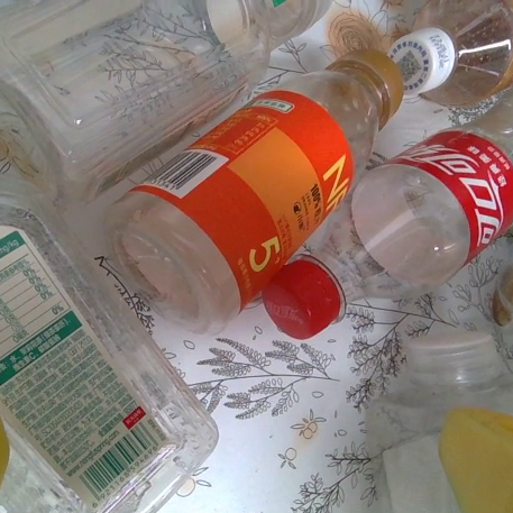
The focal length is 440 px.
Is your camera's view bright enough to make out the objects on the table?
Yes, the scene is brightly lit and the objects are easy to make out.

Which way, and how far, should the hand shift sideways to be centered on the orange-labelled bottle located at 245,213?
Right 0.8 cm.

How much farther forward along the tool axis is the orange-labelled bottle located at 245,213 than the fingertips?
~6.3 cm.

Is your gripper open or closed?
It looks open.

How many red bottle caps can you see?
There is one red cap in view.

